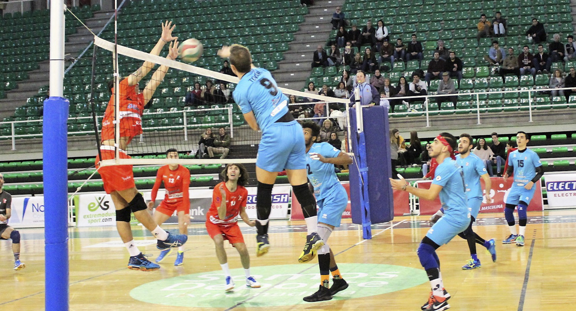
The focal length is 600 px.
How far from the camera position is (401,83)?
19.2 metres

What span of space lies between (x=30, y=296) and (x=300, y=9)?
2005cm

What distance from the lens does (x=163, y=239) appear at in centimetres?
861

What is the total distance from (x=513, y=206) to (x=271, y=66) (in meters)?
14.0

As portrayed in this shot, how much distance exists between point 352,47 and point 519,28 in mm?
6079

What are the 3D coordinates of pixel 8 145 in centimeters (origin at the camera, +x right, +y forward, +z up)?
(-1053, 2256, 38)

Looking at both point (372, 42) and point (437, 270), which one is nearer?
point (437, 270)

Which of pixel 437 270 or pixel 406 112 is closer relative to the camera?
pixel 437 270

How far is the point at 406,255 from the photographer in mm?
9523

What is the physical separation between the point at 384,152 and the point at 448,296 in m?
6.04

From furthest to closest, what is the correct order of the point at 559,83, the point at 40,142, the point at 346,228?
the point at 40,142
the point at 559,83
the point at 346,228

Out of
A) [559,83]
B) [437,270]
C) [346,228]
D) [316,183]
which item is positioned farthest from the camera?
[559,83]

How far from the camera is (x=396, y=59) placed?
20.9 metres

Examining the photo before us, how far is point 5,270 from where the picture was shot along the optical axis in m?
10.2

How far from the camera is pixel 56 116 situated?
14.8 ft

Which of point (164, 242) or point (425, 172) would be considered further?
point (425, 172)

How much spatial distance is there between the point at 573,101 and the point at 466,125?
3.30 m

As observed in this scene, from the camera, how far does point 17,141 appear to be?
72.6 ft

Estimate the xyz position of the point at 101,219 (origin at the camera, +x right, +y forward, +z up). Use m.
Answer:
(-5.48, 17.66, -1.89)

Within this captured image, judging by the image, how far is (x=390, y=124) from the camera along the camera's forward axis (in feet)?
63.8

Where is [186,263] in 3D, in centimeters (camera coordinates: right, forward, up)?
(-168, 995, -179)

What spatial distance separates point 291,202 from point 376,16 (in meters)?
10.3

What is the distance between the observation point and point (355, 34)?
21.6 meters
